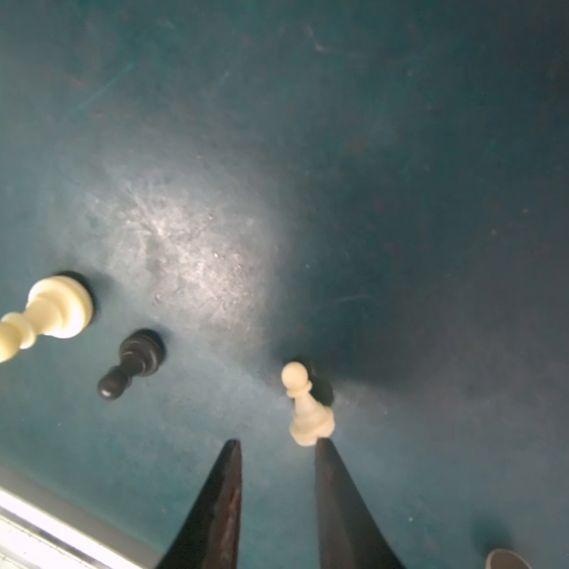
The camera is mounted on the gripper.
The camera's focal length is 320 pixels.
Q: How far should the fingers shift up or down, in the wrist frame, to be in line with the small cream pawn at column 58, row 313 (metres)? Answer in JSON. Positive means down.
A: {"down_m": -0.029}
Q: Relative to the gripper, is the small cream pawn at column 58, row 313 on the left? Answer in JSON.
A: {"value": true}
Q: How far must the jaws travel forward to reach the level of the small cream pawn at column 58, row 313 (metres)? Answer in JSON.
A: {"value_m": 0.031}
